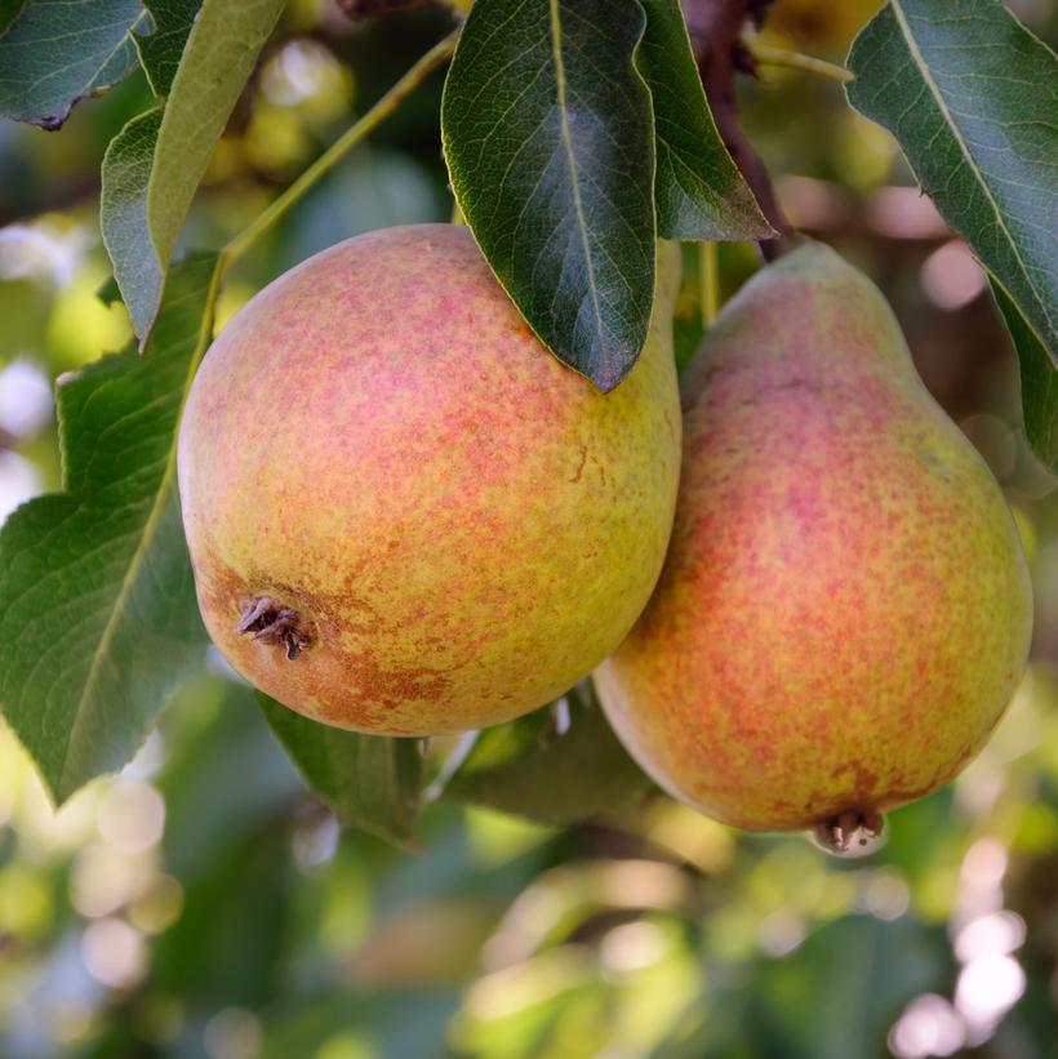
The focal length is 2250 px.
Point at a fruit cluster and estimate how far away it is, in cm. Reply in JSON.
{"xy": [605, 528], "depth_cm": 33.3}
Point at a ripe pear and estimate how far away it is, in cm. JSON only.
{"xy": [822, 574], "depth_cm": 35.5}
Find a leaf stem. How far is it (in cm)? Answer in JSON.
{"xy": [342, 146], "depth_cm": 39.4}
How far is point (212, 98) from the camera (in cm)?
33.3
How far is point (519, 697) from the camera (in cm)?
34.1
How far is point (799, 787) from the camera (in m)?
0.365
